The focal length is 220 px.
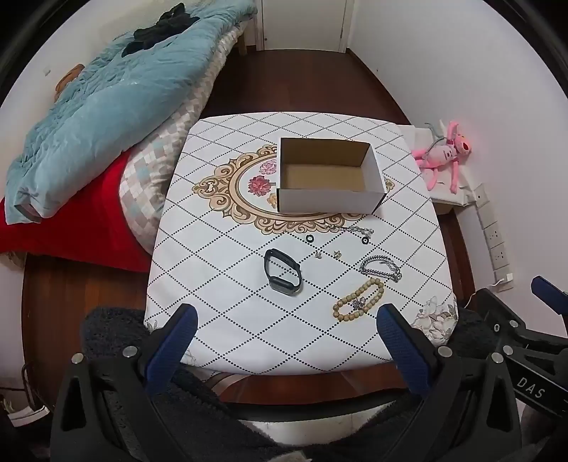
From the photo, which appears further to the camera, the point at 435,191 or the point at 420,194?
the point at 435,191

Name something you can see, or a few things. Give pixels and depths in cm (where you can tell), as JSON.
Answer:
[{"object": "silver chain bracelet", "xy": [380, 268]}, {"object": "black wristband", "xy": [282, 275], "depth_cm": 34.3}, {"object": "blue quilt", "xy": [103, 107]}, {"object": "thin silver chain", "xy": [350, 229]}, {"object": "patterned tablecloth", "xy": [220, 270], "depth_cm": 34.5}, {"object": "pink plush toy", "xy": [444, 156], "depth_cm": 69.9}]

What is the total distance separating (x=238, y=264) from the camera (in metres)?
0.35

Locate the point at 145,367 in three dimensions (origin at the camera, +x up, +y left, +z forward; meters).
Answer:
(-0.046, 0.052, 0.058)

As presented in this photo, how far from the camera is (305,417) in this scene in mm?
278

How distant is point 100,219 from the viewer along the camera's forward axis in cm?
37.5

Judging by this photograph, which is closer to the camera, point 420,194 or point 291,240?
point 291,240

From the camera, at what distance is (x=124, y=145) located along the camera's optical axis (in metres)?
0.36

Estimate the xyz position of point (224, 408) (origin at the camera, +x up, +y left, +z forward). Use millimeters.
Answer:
(-259, 95, 254)

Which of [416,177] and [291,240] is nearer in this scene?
[291,240]

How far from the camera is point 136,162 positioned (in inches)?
15.33

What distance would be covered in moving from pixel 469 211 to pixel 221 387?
3.582ft

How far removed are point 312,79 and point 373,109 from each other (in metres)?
0.53

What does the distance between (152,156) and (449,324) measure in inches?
28.82

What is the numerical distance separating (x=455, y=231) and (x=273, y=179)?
92.8 centimetres

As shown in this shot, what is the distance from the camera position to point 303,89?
1.25 meters

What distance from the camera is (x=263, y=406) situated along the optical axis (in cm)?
29.9

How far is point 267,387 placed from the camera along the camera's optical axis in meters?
0.64
